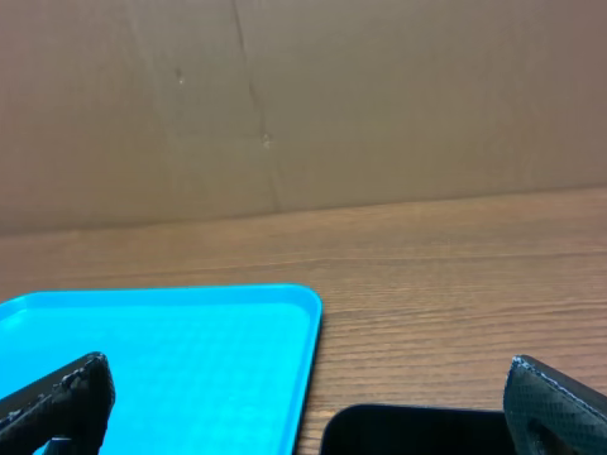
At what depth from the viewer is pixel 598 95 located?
0.509m

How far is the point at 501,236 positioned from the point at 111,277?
507 mm

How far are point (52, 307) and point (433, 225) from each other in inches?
19.43

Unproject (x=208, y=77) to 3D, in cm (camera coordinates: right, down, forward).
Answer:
(-13.5, -21.2, 57.9)

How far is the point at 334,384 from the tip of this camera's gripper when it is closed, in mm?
253

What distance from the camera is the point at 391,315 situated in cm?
39.5

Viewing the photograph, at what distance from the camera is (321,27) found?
525mm

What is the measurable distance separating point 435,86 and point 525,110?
4.78 inches

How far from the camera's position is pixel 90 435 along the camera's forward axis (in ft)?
0.287

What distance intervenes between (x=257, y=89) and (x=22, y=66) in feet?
1.205

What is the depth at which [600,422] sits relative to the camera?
0.210 ft

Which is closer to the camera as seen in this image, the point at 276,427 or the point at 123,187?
the point at 276,427

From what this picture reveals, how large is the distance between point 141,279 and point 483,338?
1.369 feet

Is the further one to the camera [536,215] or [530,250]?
[536,215]

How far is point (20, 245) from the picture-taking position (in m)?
0.733

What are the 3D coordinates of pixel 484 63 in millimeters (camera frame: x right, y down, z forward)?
(230, -207, 513)

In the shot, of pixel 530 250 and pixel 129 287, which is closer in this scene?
pixel 530 250

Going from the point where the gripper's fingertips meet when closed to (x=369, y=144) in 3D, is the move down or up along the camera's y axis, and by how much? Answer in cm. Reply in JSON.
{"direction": "up", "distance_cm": 15.3}

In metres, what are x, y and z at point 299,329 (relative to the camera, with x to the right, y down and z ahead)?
(-0.004, 0.098, 0.394)

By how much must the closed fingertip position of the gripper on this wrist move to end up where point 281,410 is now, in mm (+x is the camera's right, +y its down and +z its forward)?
(-17, 105, 218)

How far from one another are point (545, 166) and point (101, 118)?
659 mm

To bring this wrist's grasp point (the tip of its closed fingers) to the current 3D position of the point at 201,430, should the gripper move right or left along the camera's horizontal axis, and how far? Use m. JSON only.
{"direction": "left", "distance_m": 0.077}

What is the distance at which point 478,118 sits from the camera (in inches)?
21.52

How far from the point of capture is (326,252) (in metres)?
0.527

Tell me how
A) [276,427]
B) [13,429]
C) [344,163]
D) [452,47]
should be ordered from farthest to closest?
1. [344,163]
2. [452,47]
3. [276,427]
4. [13,429]

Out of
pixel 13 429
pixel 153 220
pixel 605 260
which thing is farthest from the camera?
pixel 153 220

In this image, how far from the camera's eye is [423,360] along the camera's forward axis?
336 mm
